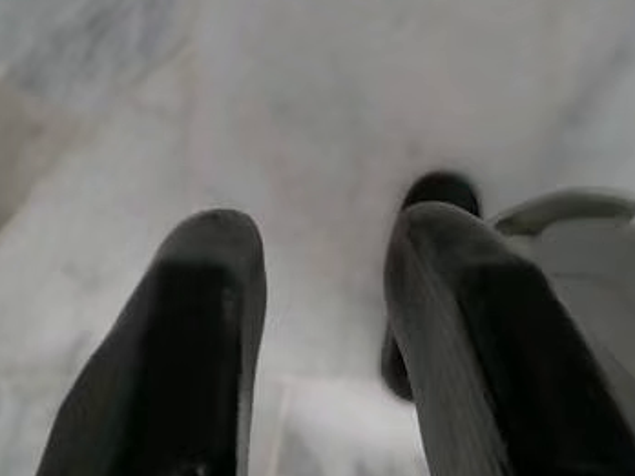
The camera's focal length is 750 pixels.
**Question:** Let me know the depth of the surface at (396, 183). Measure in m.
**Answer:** 0.646 meters.

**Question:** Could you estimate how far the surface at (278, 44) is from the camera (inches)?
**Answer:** About 25.3 inches from the camera.

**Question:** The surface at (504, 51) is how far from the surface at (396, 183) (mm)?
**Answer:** About 145 millimeters.

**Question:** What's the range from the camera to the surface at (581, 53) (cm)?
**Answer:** About 63.2 centimeters from the camera.

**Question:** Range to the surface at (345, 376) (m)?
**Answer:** Somewhere near 0.660 meters.

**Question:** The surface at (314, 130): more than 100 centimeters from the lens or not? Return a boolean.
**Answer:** false

